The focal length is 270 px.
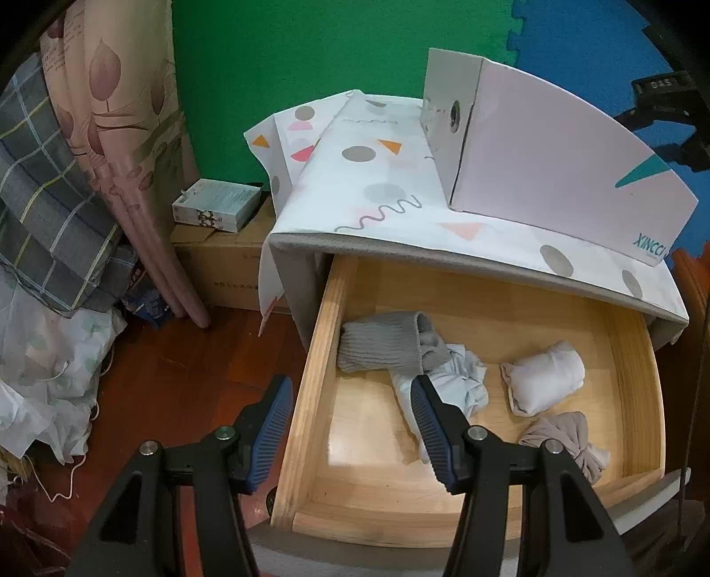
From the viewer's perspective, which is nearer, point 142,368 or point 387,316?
point 387,316

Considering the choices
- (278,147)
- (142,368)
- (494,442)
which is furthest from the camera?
(142,368)

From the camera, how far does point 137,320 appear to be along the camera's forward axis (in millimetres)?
680

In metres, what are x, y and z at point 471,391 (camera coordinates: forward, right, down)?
(0.217, 0.108, 0.077)

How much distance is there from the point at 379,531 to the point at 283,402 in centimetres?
11.9

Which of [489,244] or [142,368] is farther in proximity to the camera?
[142,368]

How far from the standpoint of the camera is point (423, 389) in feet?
0.331

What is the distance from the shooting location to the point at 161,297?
0.625 metres

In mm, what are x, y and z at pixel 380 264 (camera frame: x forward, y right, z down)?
(345, 38, -52)

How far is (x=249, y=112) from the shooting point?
17.12 inches

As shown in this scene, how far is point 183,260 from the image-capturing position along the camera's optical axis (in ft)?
1.772

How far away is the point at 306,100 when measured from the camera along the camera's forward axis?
41.3 centimetres

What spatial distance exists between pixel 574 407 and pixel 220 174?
0.816 meters

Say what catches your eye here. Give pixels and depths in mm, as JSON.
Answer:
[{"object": "white roll", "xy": [543, 382], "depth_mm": 211}, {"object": "wooden drawer", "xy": [310, 377], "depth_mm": 189}]

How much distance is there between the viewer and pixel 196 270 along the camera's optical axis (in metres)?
0.568

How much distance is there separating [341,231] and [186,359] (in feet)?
2.099

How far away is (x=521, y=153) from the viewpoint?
13.6 cm

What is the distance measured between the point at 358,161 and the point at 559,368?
28.6 cm
